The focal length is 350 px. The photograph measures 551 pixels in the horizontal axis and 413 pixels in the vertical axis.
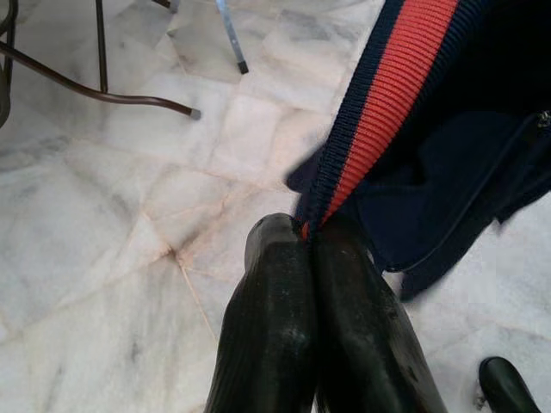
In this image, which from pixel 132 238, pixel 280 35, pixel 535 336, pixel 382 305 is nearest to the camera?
pixel 382 305

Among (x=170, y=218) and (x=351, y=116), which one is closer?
(x=351, y=116)

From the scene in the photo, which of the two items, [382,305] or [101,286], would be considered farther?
[101,286]

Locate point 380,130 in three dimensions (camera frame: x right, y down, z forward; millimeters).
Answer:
(20, -16, 71)

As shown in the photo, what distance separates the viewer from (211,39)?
982 millimetres

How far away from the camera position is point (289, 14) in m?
1.001

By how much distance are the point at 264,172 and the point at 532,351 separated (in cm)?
61.7

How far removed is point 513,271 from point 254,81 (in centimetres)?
73.4

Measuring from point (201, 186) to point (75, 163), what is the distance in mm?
332

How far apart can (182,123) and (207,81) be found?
0.144 m

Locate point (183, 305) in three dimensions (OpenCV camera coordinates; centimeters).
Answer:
(-19.2, 19.6, 69.1)

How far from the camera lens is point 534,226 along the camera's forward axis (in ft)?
2.350

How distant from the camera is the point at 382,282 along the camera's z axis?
65mm

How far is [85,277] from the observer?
2.393ft

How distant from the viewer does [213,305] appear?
2.255 feet

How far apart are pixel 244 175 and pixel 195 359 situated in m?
0.397

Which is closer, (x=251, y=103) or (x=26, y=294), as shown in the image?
(x=26, y=294)

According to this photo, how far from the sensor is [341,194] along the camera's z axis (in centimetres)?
7.4

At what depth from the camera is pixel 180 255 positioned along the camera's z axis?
2.408 ft

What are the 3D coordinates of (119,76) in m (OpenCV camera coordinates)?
(-0.443, -0.359, 0.946)

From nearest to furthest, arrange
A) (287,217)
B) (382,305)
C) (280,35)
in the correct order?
(382,305), (287,217), (280,35)

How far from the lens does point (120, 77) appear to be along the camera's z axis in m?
0.943

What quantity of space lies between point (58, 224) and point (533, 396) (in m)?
0.990
